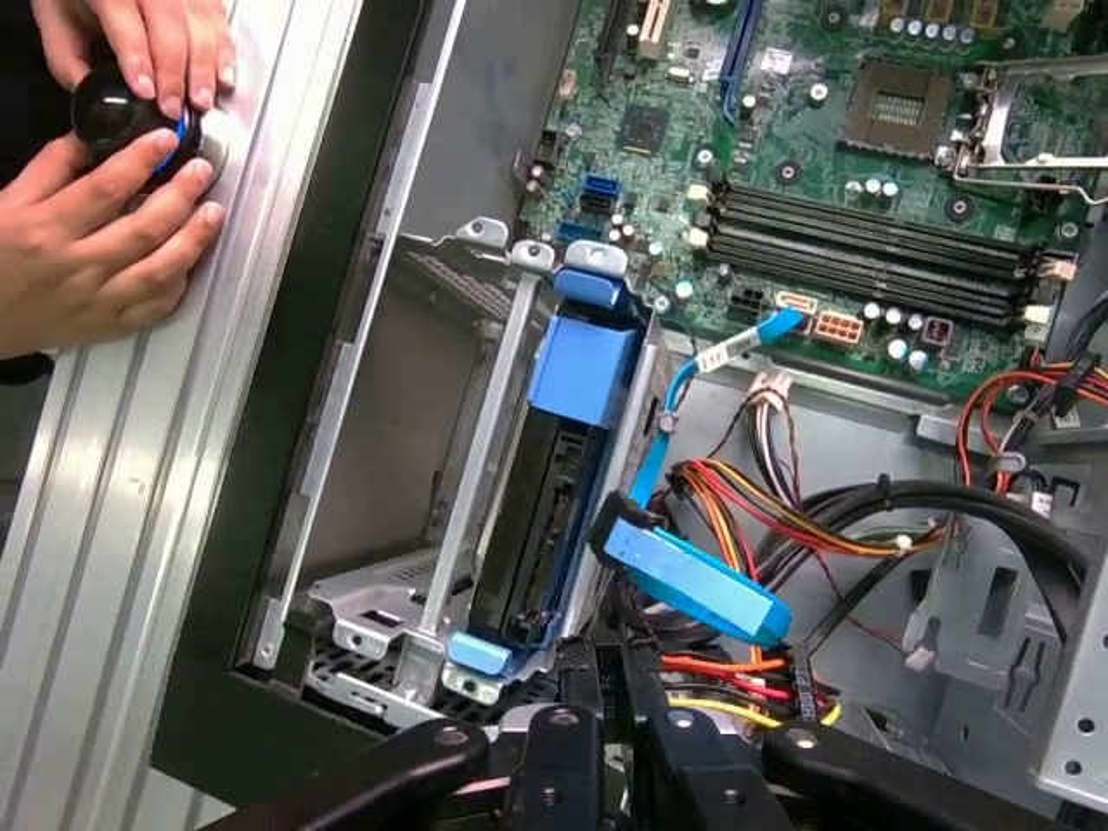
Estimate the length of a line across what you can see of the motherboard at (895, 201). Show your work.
Real span ~ 24.7 cm
Edges: (525, 201), (1096, 201)
Span in the image = 1096 - 525 = 571 px
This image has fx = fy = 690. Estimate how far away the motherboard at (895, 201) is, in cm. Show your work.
Distance from the camera = focal length * real span / span in the image = 690 * 24.7 / 571 = 29.8 cm
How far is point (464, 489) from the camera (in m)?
0.200
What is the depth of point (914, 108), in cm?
31.0
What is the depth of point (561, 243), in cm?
34.0
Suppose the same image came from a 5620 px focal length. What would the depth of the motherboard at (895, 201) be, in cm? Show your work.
Distance from the camera = focal length * real span / span in the image = 5620 * 24.7 / 571 = 243.1 cm
